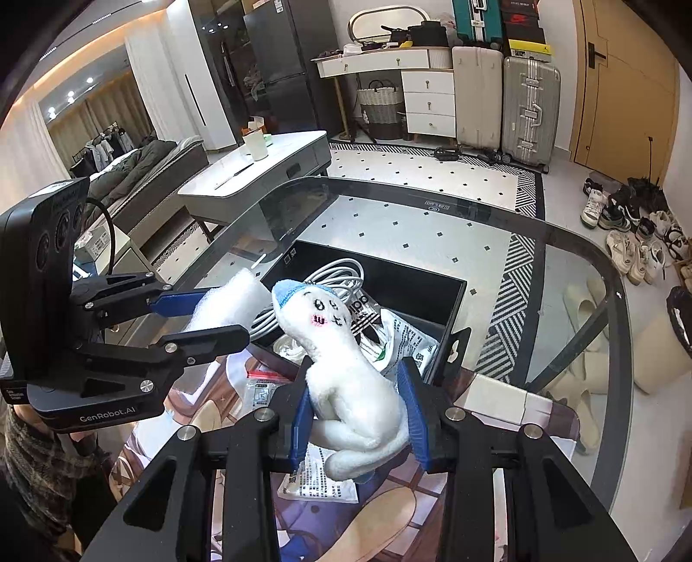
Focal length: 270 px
Between pixel (383,106) and pixel (498,400), the more distant from the lens is pixel (383,106).
Relative to the camera, pixel (300,136) sits at a depth of 1.05 meters.
Between pixel (450,175) and pixel (271,106), the one lying at greater depth is pixel (271,106).
From where the picture was taken, pixel (173,195) is about 1.35 meters away.
The estimated depth of pixel (133,352) from the camera is 0.10 meters.
